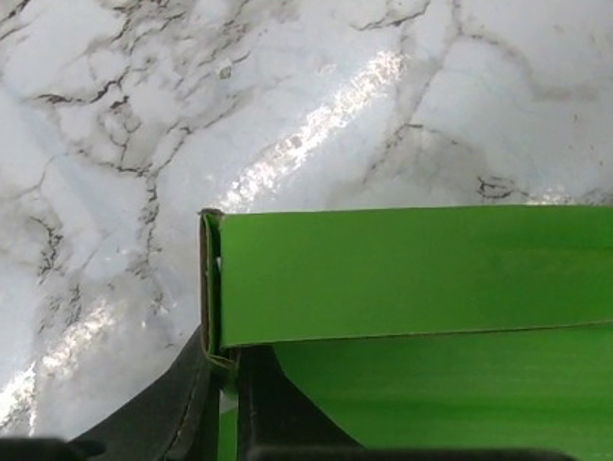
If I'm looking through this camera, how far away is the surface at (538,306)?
Close to 9.5 cm.
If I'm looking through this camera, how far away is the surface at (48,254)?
Close to 17.9 cm.
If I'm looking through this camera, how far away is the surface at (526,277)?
Close to 9.7 cm.
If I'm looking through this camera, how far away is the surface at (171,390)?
Close to 9.6 cm.
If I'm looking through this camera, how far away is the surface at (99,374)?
Close to 17.6 cm.
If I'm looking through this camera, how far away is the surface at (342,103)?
Close to 20.6 cm.
